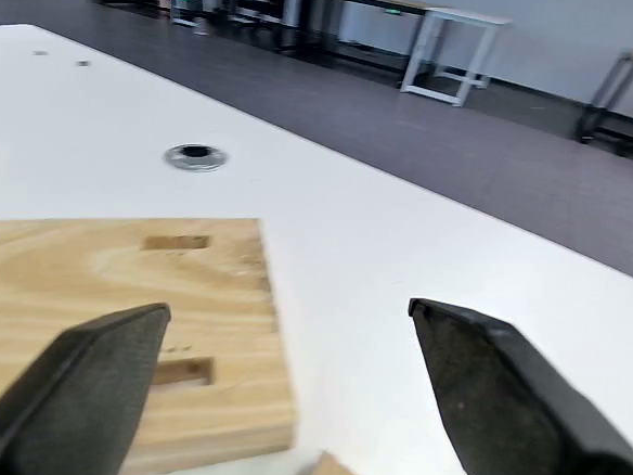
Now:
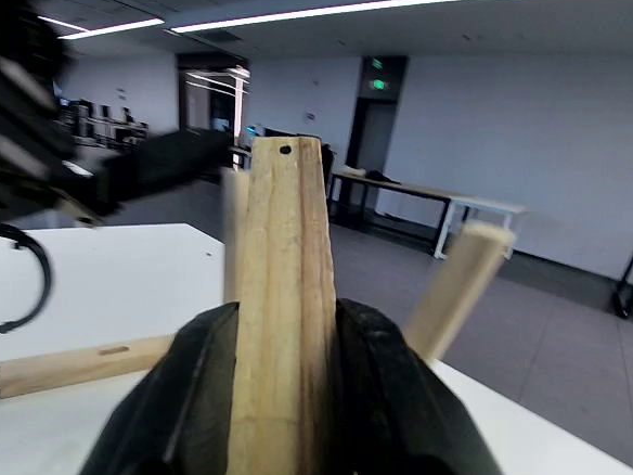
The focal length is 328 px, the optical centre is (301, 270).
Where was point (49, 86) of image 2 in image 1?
moved
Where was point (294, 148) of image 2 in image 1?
moved
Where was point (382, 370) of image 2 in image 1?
on the gripper
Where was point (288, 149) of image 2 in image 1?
moved
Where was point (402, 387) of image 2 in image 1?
on the gripper
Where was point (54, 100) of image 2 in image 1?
out of view
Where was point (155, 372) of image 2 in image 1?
on the gripper
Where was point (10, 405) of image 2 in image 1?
out of view
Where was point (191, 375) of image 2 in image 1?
on the gripper
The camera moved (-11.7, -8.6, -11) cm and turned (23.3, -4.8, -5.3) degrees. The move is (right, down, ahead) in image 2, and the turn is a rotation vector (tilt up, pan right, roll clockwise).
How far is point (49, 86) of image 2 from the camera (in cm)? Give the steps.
In image 1: it moved, so can't triangulate
Depth ~ 16.5 cm
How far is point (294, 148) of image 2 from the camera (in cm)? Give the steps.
In image 1: it moved, so can't triangulate
Depth ~ 14.1 cm
